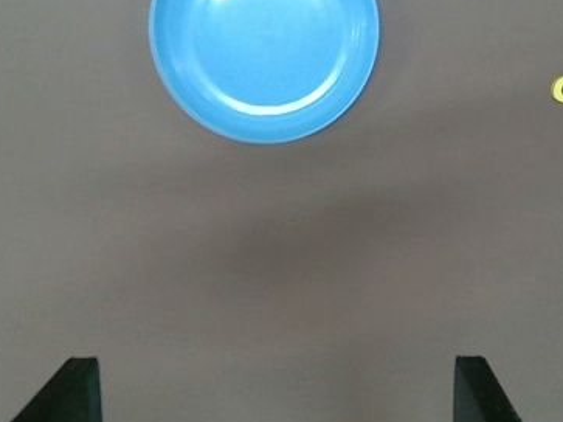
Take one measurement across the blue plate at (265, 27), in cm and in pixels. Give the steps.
Real size ≈ 19.7 cm
Edge pixels: (149, 28), (377, 28)
Apparent size = 377 − 149 = 228 px
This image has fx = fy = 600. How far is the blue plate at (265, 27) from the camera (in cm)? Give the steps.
Distance = focal length × real size ÷ apparent size = 600 × 19.7 ÷ 228 = 51.8 cm
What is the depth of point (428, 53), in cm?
55.5
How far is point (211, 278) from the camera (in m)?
0.593
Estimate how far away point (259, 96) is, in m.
0.551
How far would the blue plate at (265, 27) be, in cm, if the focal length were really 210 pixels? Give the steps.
Distance = focal length × real size ÷ apparent size = 210 × 19.7 ÷ 228 = 18.1 cm
